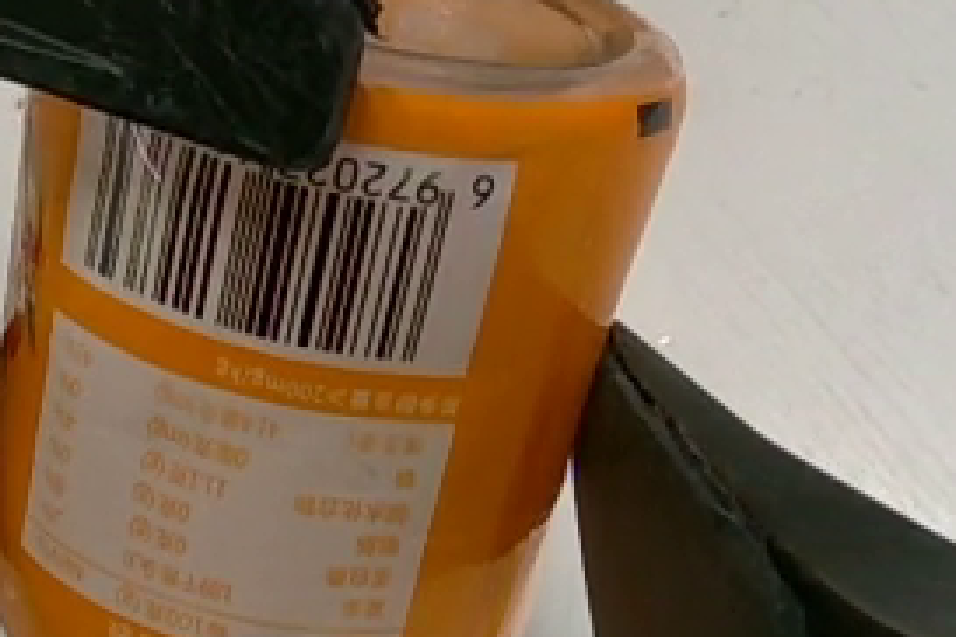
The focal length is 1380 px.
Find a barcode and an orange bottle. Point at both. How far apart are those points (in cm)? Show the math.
Barcode: pixel (292, 264), depth ~ 11.4 cm
Orange bottle: pixel (292, 390), depth ~ 11.8 cm
Offset across the image ~ 1.1 cm
Depth offset = 11.8 - 11.4 = 0.4 cm
Distance = sqrt(offset across the image**2 + depth offset**2) = sqrt(1.1**2 + 0.4**2) = 1.2 cm
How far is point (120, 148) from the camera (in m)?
0.117
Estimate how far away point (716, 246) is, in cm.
41.6
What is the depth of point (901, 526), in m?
0.090
